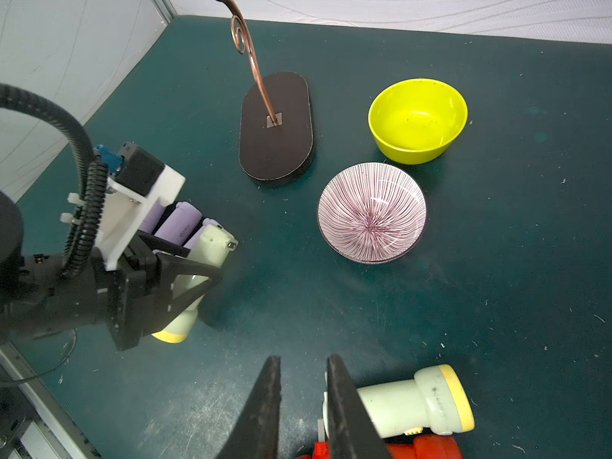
- farther one between pixel [336, 168] and pixel [310, 444]: pixel [336, 168]
- farther one between pixel [448, 295] and pixel [595, 67]: pixel [595, 67]
- farther one between pixel [241, 198] and pixel [307, 251]: pixel [241, 198]
